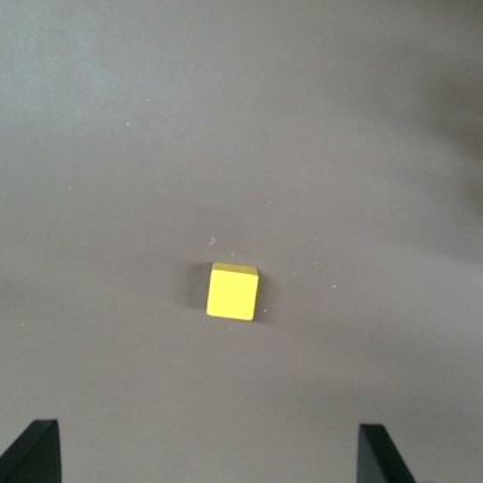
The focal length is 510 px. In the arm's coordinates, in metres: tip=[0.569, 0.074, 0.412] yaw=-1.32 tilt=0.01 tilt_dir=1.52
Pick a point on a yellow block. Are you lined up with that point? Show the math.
Yellow block: at (234, 282)
Where the gripper would land: (238, 264)
Error right in the picture ~ -0.005 m
Error up in the picture ~ -0.015 m
Picture right, in the arm's axes = (cos(yaw), sin(yaw)) = (cos(-1.32), sin(-1.32)) = (0.248, -0.969)
Picture up, in the arm's axes = (-sin(yaw), cos(yaw)) = (0.969, 0.248)
Move = error right * picture right + error up * picture up = -0.005 * (0.248, -0.969) + (-0.015) * (0.969, 0.248) = (-0.016, 0.001) m
Goal = tip + move = (0.569, 0.074) + (-0.016, 0.001) = (0.553, 0.075) m
Distance to move = sqrt((-0.016)**2 + 0.001**2) = 0.016 m
Lined up (within 0.02 m)? 0.016 < 0.02, so yes
